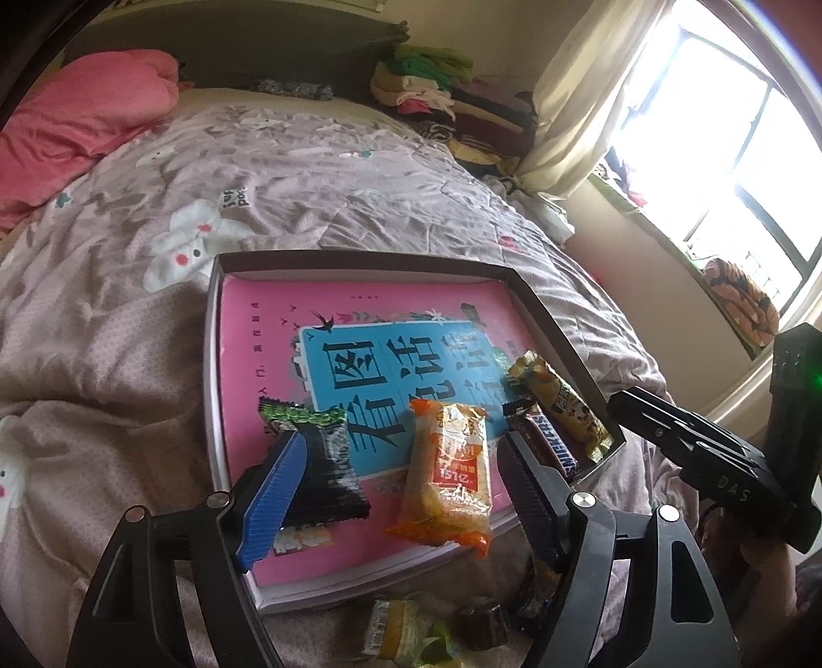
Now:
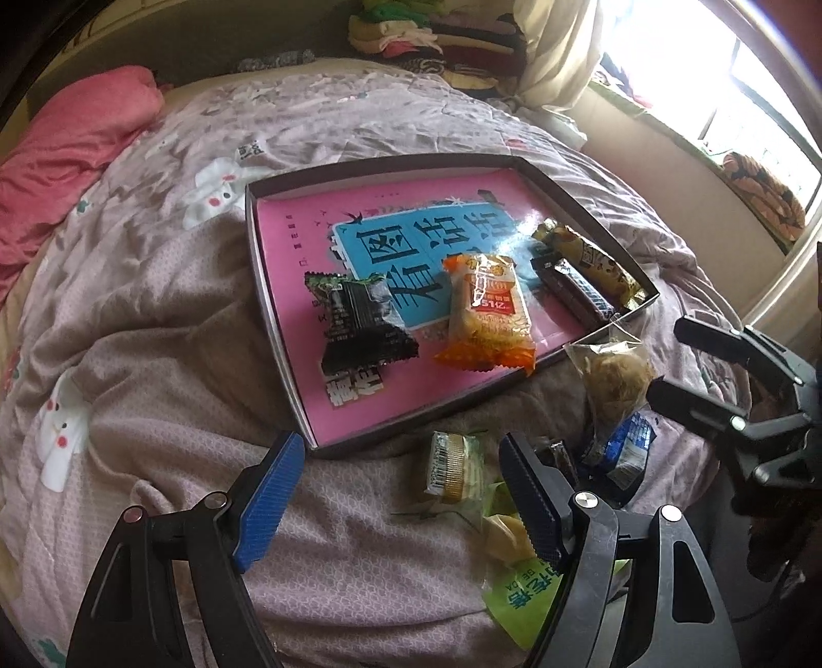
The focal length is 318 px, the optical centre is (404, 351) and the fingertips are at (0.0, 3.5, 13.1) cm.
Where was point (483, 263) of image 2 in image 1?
[453, 415]
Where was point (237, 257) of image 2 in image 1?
[191, 345]
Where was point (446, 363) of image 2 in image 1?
[396, 535]
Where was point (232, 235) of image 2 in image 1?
[191, 313]
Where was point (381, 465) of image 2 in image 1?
[320, 619]
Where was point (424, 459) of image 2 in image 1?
[363, 622]
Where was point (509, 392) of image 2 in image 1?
[456, 560]
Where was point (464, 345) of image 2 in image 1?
[419, 525]
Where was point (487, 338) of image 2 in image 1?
[444, 523]
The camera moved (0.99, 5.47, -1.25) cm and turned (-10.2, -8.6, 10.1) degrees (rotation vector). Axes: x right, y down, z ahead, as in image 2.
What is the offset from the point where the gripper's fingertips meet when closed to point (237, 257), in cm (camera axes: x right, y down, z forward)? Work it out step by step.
Match in image 1: (191, 345)
Lens distortion: too large to triangulate
Depth by eye ≈ 19.7 cm
Right of the camera ≈ -11.9 cm
Down from the camera ≈ -6.8 cm
From the fingertips = (right, down, depth) - fingertips = (-11.9, -6.8, 19.7) - (0.0, 3.5, 13.1) = (-11.9, -10.3, 6.6) cm
Would the fingertips close on that exact spot? no
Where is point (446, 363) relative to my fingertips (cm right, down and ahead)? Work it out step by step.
Match in image 1: (396, 535)
Lens distortion: too large to triangulate
Depth by eye ≈ 15.8 cm
Right of the camera = (x - centre x) * depth / focal length = (446 - 404) * 15.8 / 318 = 2.1 cm
Down from the camera = (y - centre y) * depth / focal length = (363 - 351) * 15.8 / 318 = 0.6 cm
From the fingertips = (right, down, depth) - fingertips = (2.1, 0.6, 15.8) - (0.0, 3.5, 13.1) = (2.1, -2.9, 2.7) cm
Would the fingertips close on that exact spot? no
